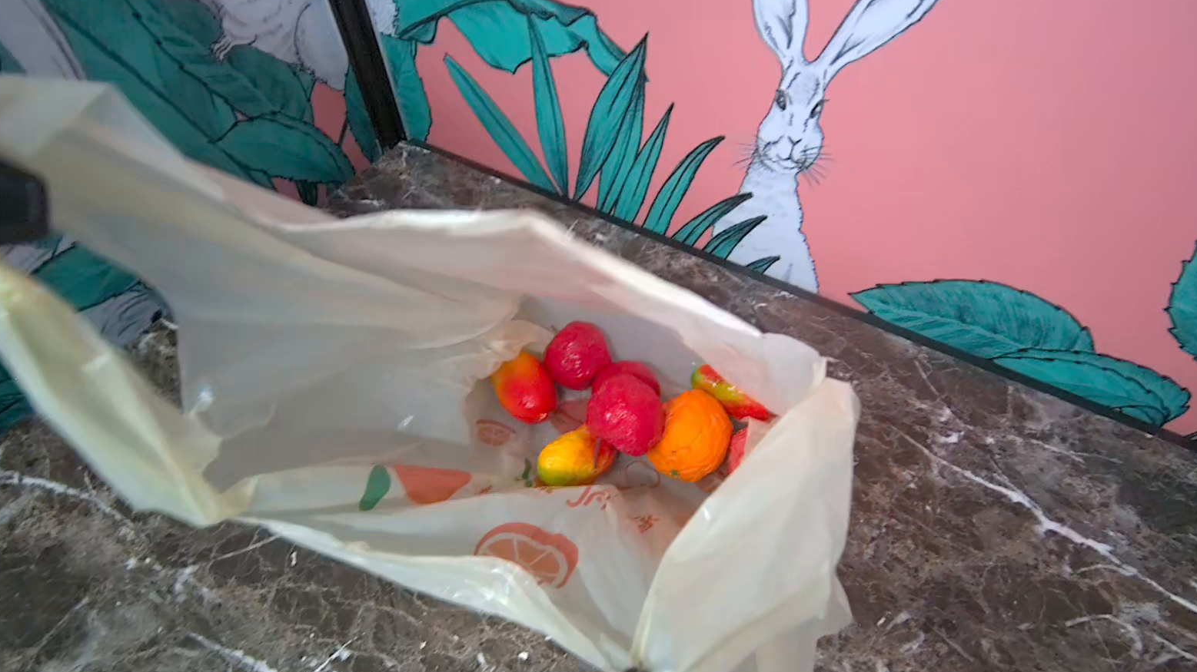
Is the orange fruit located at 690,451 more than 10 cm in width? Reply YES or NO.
NO

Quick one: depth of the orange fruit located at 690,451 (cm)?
39.3

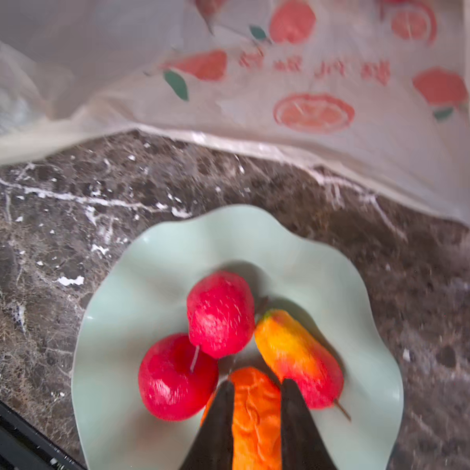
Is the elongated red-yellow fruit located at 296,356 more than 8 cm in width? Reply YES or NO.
NO

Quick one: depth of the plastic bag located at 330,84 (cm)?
25.2

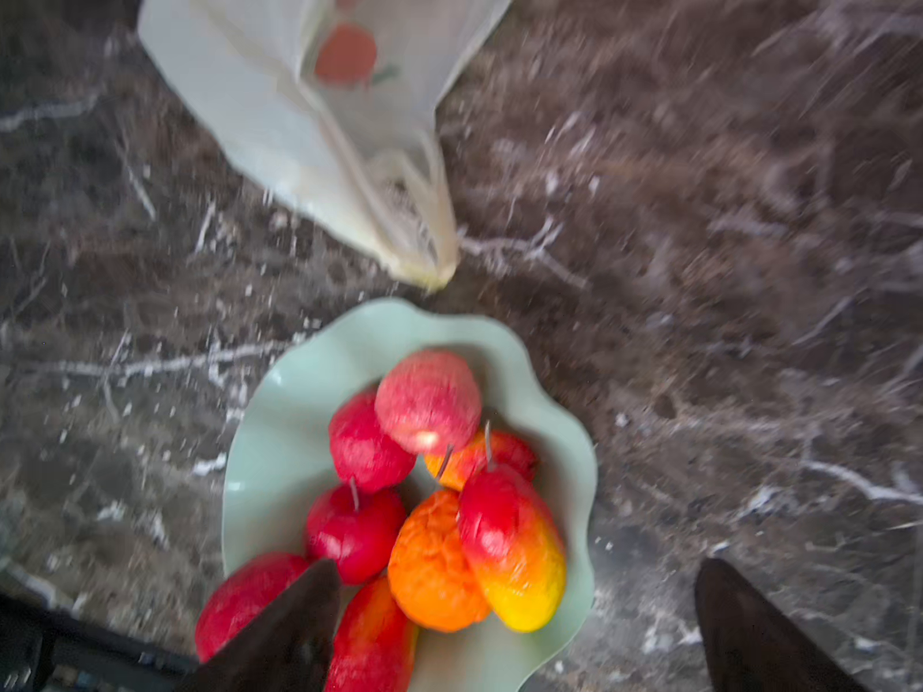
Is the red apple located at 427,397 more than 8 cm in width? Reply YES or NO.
NO

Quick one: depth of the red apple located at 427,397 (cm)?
20.6

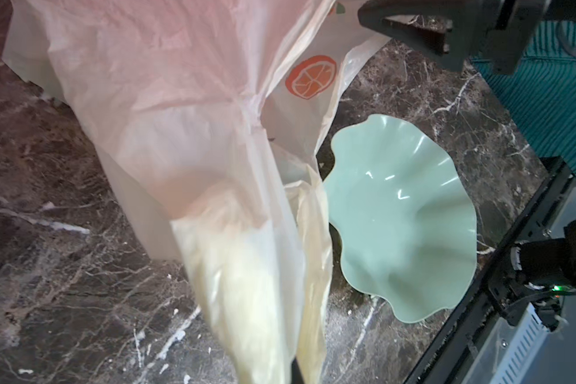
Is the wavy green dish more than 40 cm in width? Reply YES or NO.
NO

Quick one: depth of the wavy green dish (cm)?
41.5

